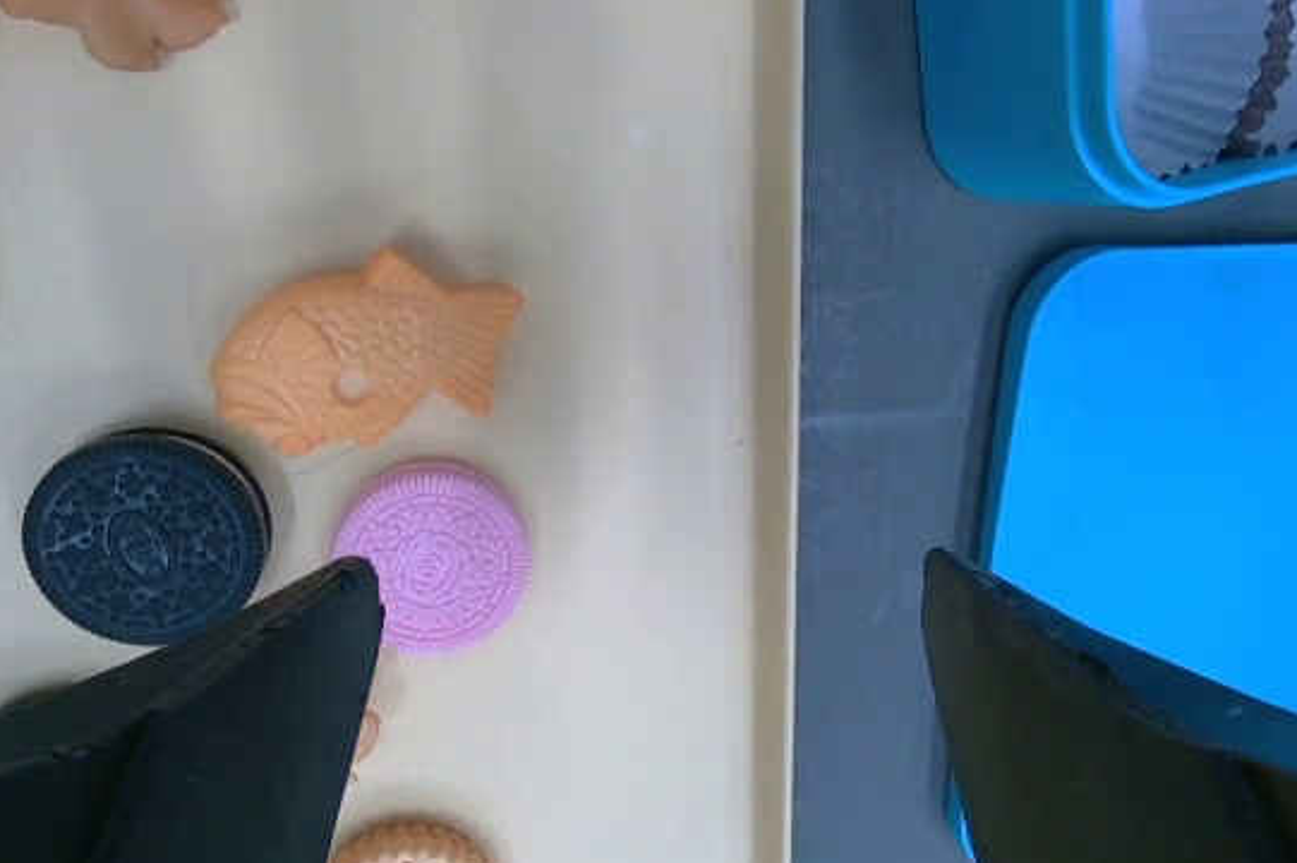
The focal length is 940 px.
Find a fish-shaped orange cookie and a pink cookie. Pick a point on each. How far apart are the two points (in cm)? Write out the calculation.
Fish-shaped orange cookie: at (332, 358), depth ≈ 18.4 cm
Pink cookie: at (444, 540), depth ≈ 21.1 cm
Gap in the image plane ≈ 4.2 cm
Depth gap = 21.1 - 18.4 = 2.7 cm
Distance = √(gap in the image plane² + depth gap²) = √(4.2² + 2.7²) = 5.0 cm
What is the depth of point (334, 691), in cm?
12.8
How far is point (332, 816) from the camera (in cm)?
12.7
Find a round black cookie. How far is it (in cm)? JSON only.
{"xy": [145, 528], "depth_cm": 18.8}
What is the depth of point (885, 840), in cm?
27.8
